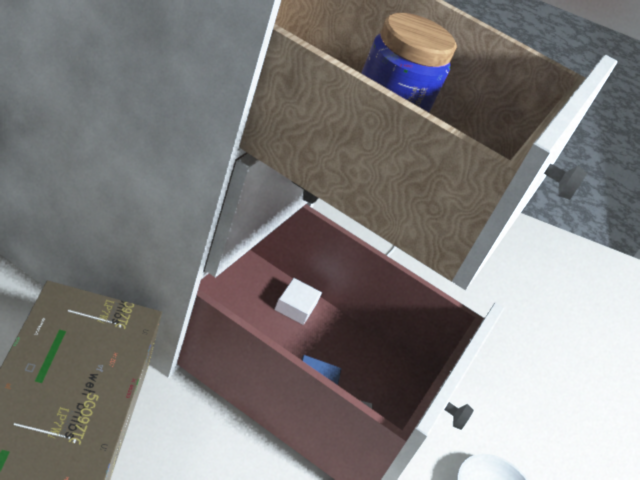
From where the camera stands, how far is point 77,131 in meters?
0.67

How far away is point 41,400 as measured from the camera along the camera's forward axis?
615 millimetres

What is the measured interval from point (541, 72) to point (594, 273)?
0.57 meters

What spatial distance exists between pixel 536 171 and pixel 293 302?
0.43 m

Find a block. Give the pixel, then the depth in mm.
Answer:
(298, 301), 866 mm

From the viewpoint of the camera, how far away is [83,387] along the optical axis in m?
0.64

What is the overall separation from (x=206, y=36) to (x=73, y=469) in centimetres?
34.4

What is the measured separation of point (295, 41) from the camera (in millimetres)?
533

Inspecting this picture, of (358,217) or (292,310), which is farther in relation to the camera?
(292,310)

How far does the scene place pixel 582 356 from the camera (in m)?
1.00

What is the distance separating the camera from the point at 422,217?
21.48 inches

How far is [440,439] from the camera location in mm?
822

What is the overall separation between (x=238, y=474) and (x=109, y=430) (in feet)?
0.51

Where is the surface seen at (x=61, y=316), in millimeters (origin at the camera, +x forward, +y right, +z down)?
(682, -234, 69)

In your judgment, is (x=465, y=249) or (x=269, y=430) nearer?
(x=465, y=249)

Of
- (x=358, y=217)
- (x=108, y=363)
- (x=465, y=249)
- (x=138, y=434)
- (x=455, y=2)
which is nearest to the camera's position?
(x=465, y=249)

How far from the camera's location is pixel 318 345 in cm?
85.4

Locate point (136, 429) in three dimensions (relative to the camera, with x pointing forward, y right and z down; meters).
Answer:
(0.719, -0.175, 0.181)
